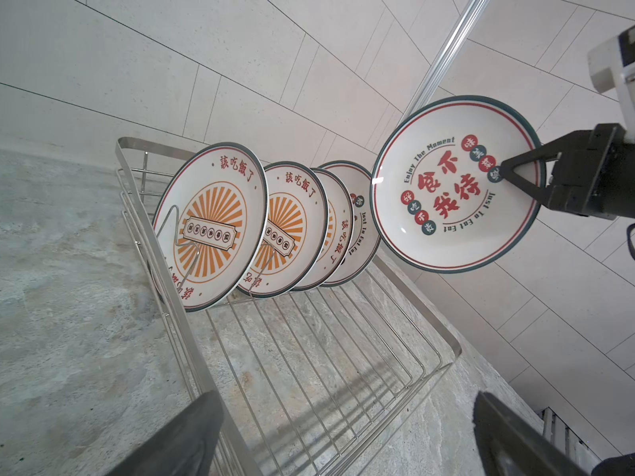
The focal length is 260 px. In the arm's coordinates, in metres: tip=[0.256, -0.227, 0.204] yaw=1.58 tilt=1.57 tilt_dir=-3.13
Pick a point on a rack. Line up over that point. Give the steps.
Rack: pixel (318, 362)
Where the gripper would land: below the image
Offset right in the image ≈ 0.067 m
Offset up in the image ≈ 0.201 m
Image right, in the arm's axes = (cos(yaw), sin(yaw)) = (cos(1.58), sin(1.58)) = (-0.009, 1.000)
Image up, in the arm's axes = (-sin(yaw), cos(yaw)) = (-1.000, -0.009)
Move = offset right × image right + offset up × image up = 0.067 × (-0.009, 1.000) + 0.201 × (-1.000, -0.009) = (-0.202, 0.065) m
Target = tip + move = (0.256, -0.227) + (-0.202, 0.065) = (0.054, -0.162) m
Distance to move = √((-0.202)² + 0.065²) = 0.212 m
Lined up before the move (within 0.02 m)? 0.212 ≥ 0.02, so no
